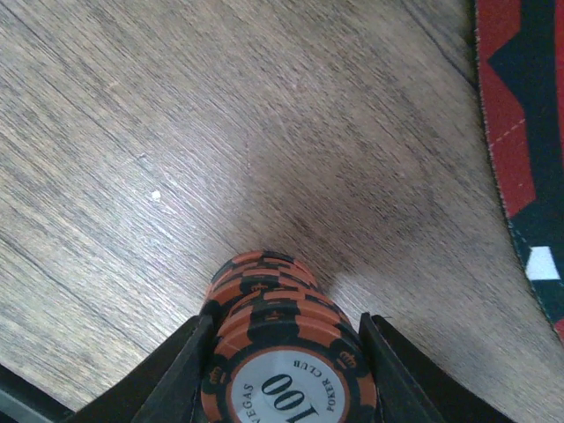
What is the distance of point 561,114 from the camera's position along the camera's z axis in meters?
0.098

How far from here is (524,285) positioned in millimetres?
115

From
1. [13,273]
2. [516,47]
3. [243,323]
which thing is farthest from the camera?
[13,273]

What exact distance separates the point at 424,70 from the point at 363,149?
28 millimetres

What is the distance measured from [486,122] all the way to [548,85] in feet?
0.062

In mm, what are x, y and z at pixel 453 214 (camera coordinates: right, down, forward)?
(55, 1, 109)

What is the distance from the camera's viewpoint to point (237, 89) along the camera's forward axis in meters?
0.101

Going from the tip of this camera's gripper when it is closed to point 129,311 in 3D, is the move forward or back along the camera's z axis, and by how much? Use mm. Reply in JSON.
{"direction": "forward", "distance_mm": 25}

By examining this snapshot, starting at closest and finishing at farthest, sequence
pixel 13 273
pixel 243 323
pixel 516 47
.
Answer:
1. pixel 243 323
2. pixel 516 47
3. pixel 13 273

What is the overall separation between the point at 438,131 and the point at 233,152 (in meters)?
0.062

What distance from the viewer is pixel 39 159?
0.352ft

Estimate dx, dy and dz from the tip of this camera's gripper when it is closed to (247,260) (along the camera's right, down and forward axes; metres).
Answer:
(-0.012, -0.019, 0.013)

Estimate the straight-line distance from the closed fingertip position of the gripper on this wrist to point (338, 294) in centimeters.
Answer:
2.9

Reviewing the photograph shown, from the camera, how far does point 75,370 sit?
4.99 inches

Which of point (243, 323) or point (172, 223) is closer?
point (243, 323)

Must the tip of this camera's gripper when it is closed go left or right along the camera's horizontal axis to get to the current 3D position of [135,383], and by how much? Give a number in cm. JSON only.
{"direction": "left", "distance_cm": 2.6}

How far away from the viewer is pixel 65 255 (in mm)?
115

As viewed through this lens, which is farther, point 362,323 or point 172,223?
point 172,223

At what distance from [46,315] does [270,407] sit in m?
0.094

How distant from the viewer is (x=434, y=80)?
0.326 ft

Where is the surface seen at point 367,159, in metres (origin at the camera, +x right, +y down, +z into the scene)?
(0.027, -0.016, 0.106)

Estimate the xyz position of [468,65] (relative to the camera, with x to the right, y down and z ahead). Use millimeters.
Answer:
(54, -42, 98)

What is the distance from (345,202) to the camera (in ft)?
0.358

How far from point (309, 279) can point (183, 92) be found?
6.8 centimetres

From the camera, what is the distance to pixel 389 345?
0.071 meters
